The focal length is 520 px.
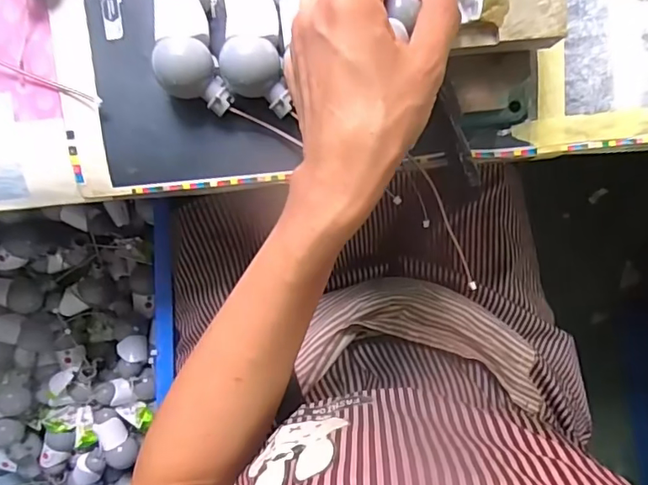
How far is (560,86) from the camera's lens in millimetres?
350

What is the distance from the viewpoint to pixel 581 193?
1.104 metres

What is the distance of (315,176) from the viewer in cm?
26.1

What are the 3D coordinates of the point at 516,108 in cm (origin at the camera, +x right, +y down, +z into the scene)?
(12.9, -8.8, 35.2)

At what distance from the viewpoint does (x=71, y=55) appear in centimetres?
36.8

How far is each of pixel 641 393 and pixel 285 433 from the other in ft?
3.595

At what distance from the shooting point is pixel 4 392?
598 mm

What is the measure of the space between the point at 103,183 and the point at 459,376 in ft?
0.996

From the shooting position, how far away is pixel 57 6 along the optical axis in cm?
36.9

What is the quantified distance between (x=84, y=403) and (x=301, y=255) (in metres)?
0.470

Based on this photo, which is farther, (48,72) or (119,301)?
(119,301)

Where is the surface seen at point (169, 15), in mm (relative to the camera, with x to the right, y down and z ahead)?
(-92, -136, 338)

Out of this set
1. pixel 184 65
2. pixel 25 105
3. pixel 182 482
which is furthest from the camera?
pixel 25 105

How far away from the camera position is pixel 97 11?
1.205 feet

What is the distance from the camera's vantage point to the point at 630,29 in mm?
342

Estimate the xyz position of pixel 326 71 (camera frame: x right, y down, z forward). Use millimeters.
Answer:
(2, -78, 250)

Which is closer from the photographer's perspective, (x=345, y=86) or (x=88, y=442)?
(x=345, y=86)

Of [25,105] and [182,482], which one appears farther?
[25,105]

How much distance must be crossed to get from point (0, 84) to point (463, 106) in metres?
0.305

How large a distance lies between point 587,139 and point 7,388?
635 millimetres

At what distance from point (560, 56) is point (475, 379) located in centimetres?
24.4

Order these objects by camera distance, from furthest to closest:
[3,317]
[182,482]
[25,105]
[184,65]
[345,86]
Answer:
[3,317] → [25,105] → [184,65] → [182,482] → [345,86]

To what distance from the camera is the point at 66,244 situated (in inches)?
23.62
